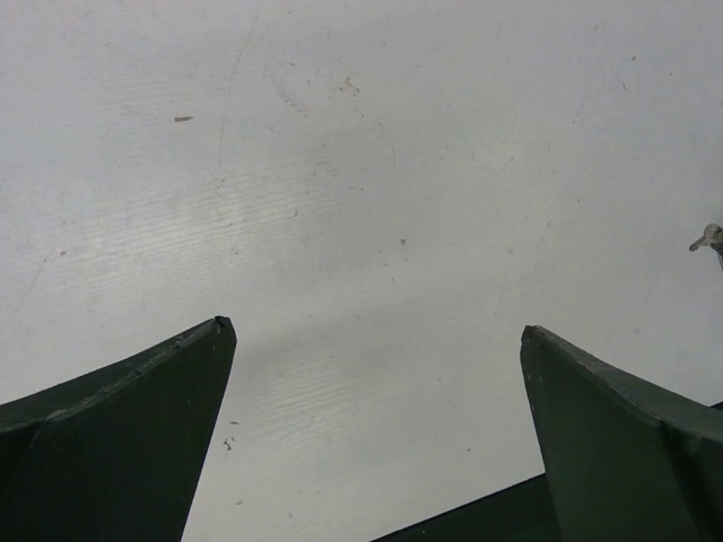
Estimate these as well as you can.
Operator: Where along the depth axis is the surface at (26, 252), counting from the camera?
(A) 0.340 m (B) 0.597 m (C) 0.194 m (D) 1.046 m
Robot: A
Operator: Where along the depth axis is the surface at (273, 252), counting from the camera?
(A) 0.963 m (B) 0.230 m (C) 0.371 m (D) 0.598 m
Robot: C
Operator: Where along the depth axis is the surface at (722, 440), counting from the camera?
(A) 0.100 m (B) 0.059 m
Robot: B
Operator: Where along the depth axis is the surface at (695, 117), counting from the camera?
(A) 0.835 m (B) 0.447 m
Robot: B
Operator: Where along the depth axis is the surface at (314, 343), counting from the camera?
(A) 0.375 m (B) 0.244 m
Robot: A
